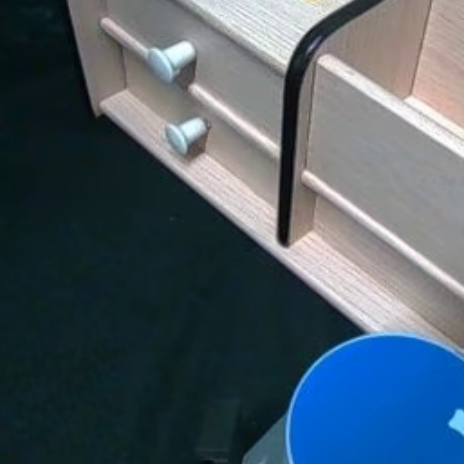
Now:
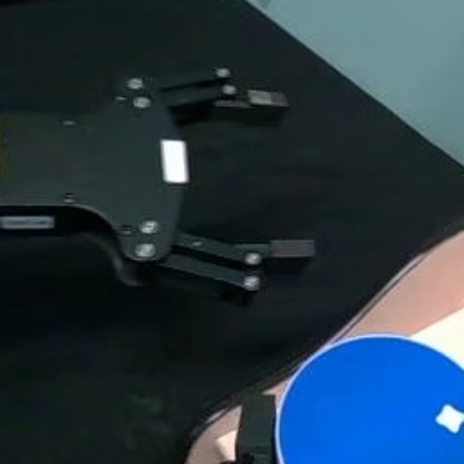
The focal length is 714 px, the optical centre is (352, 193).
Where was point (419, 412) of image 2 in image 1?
moved
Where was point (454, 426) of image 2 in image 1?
moved
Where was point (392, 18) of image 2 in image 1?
out of view
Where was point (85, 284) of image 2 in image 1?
out of view
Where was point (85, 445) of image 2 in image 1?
out of view
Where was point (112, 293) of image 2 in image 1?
out of view
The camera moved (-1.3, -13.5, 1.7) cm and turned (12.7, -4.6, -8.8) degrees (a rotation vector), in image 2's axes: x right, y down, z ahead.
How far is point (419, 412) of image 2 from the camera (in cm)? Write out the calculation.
Same point in image 1: it moved, so can't triangulate
Depth by eye ≈ 15.2 cm
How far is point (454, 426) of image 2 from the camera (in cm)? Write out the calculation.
Same point in image 1: it moved, so can't triangulate
Depth by eye ≈ 15.1 cm
